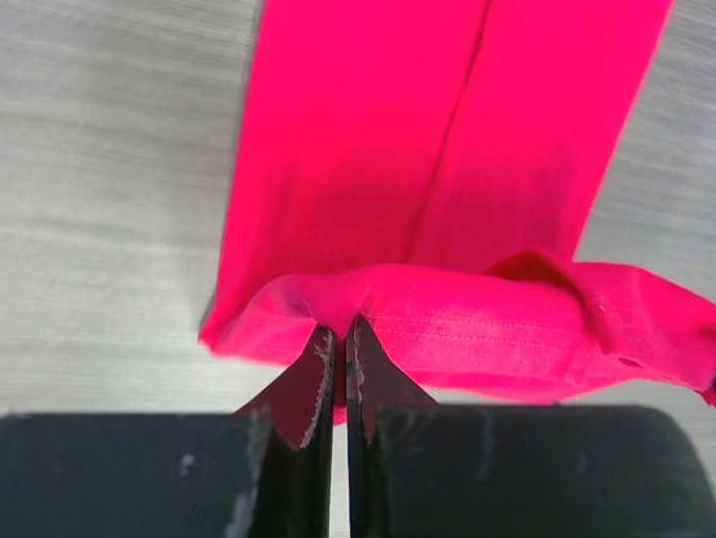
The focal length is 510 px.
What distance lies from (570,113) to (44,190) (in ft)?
0.906

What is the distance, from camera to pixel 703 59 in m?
0.303

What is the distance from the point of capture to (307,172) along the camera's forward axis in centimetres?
25.8

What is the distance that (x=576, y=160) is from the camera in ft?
0.982

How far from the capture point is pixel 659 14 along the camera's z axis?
0.282 metres

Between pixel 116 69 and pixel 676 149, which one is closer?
pixel 116 69

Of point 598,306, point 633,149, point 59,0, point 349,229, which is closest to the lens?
point 598,306

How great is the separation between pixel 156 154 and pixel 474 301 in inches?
6.50

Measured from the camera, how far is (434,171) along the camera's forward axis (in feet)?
0.904

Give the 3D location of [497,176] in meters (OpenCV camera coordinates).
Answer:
(0.079, -0.052, 0.287)

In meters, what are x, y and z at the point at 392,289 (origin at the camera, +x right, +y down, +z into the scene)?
(0.011, 0.007, 0.161)

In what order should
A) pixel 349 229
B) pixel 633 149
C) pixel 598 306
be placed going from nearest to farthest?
pixel 598 306
pixel 349 229
pixel 633 149

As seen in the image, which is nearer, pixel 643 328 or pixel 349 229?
pixel 643 328

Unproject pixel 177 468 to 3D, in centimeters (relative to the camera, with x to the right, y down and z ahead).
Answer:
(-1.1, 1.2, 3.2)

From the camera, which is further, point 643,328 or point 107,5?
point 107,5

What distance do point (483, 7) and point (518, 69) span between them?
0.038 meters

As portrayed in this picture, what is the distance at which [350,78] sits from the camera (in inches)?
9.65

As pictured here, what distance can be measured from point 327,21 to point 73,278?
0.173 metres

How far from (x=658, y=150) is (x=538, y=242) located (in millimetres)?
98

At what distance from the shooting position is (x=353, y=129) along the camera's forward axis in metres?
0.254

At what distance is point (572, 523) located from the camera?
0.030 m

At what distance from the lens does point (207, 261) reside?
26.3 cm
